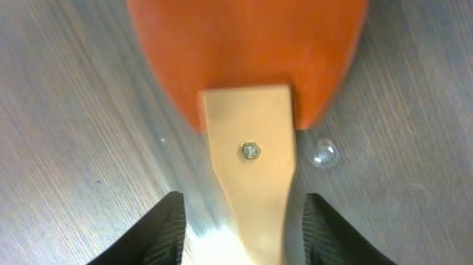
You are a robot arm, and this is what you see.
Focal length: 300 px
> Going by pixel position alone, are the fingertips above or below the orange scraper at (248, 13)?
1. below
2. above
1
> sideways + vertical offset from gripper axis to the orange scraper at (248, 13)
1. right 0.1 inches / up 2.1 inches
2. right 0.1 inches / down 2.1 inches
1
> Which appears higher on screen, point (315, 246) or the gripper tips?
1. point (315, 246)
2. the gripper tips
2
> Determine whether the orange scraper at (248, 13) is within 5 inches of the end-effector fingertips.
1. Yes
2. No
1
